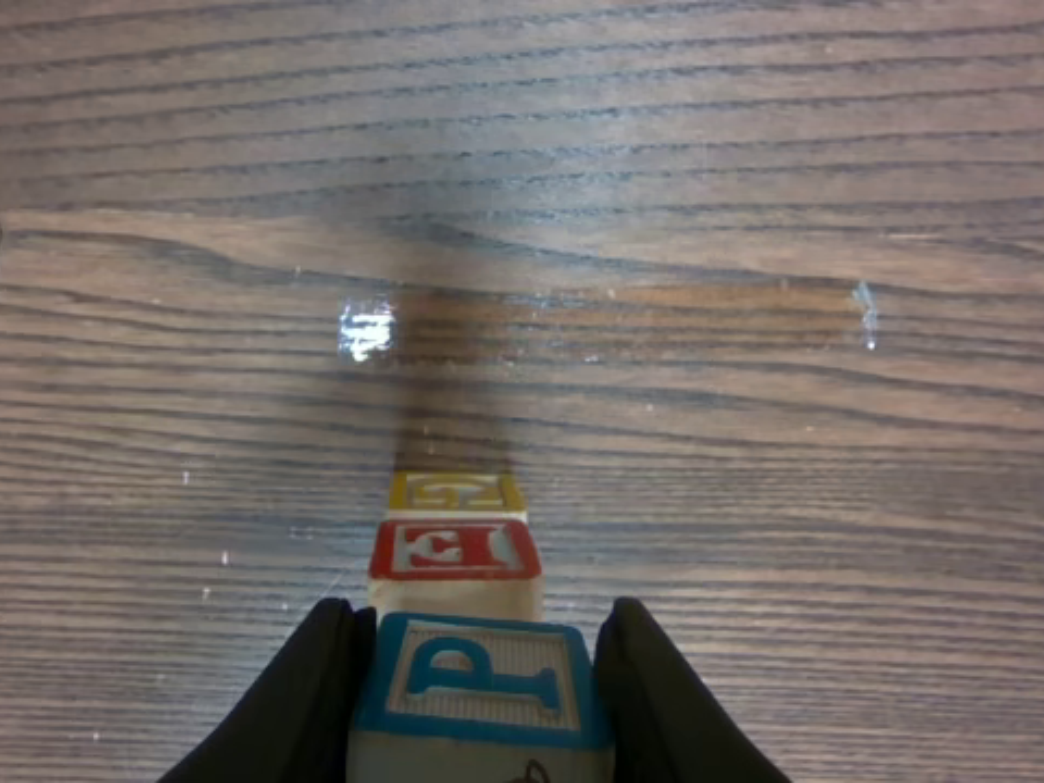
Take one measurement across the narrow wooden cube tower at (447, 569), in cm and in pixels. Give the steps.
Physical size ~ 2.9 cm
Edges: (370, 569), (540, 569)
Size in pixels = 540 - 370 = 170 px
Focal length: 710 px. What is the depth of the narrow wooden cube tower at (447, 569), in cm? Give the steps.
Distance from the camera = focal length * physical size / size in pixels = 710 * 2.9 / 170 = 12.1 cm
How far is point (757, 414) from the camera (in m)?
0.177
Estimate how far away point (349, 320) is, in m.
0.170
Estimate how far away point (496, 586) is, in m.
0.117
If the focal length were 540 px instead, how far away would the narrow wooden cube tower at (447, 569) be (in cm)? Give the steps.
Distance from the camera = focal length * physical size / size in pixels = 540 * 2.9 / 170 = 9.2 cm
